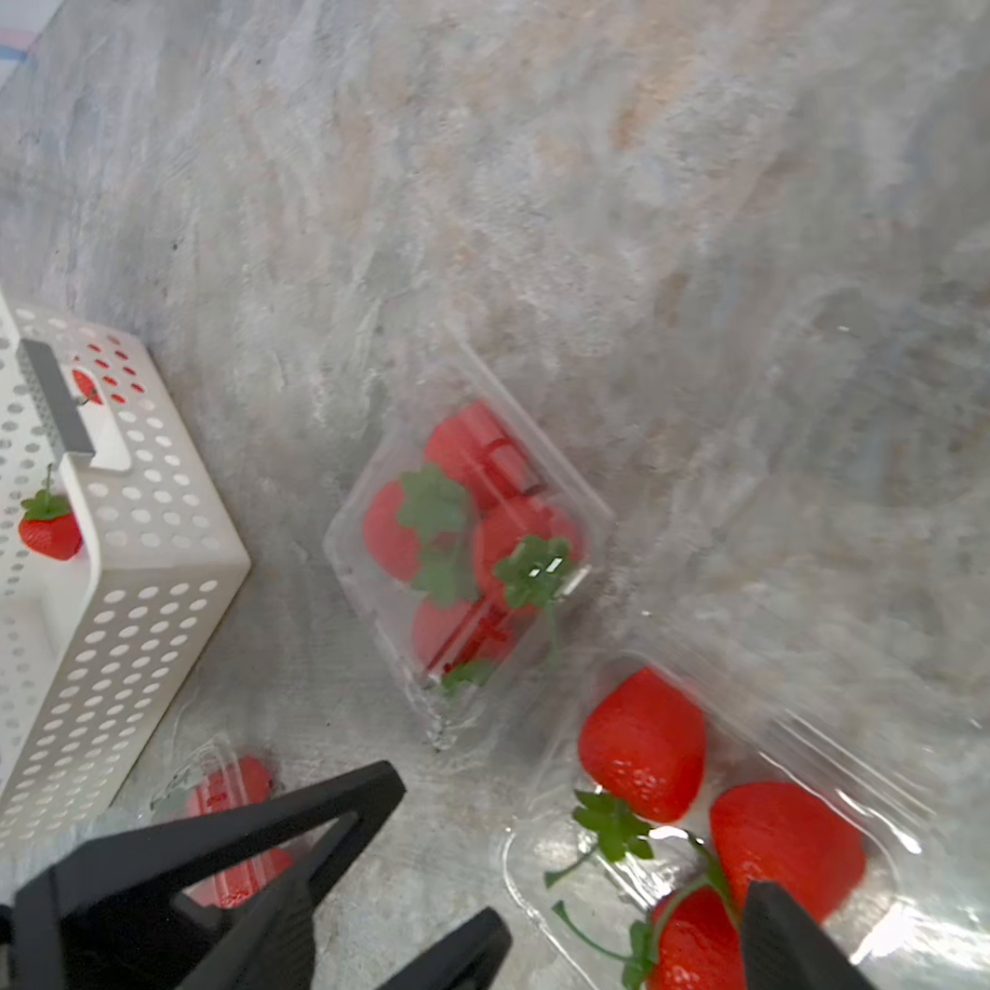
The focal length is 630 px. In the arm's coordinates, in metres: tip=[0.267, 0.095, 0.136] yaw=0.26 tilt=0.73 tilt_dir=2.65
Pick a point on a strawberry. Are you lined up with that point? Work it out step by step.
Strawberry: pixel (784, 839)
Spot straight below the gripper: (760, 730)
Gap right in the image ≈ 0.015 m
Gap up in the image ≈ -0.019 m
Image right, in the arm's axes = (cos(yaw), sin(yaw)) = (cos(0.26), sin(0.26)) = (0.966, 0.257)
Image up, in the arm's axes = (-sin(yaw), cos(yaw)) = (-0.257, 0.966)
Move = gap right × image right + gap up × image up = 0.015 × (0.966, 0.257) + (-0.019) × (-0.257, 0.966) = (0.019, -0.014) m
Target = tip + move = (0.267, 0.095) + (0.019, -0.014) = (0.286, 0.081) m
Length of the move = √(0.019² + (-0.014)²) = 0.024 m
Lined up (within 0.02 m)? 0.024 ≥ 0.02, so no
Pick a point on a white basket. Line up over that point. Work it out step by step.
White basket: pixel (77, 637)
Spot straight below the gripper: (760, 730)
Gap right in the image ≈ -0.300 m
Gap up in the image ≈ 0.016 m
Image right, in the arm's axes = (cos(yaw), sin(yaw)) = (cos(0.26), sin(0.26)) = (0.966, 0.257)
Image up, in the arm's axes = (-sin(yaw), cos(yaw)) = (-0.257, 0.966)
Move = gap right × image right + gap up × image up = -0.300 × (0.966, 0.257) + 0.016 × (-0.257, 0.966) = (-0.294, -0.062) m
Target = tip + move = (0.267, 0.095) + (-0.294, -0.062) = (-0.027, 0.033) m
Length of the move = √((-0.294)² + (-0.062)²) = 0.300 m
Lined up already (within 0.02 m)? 0.300 ≥ 0.02, so no
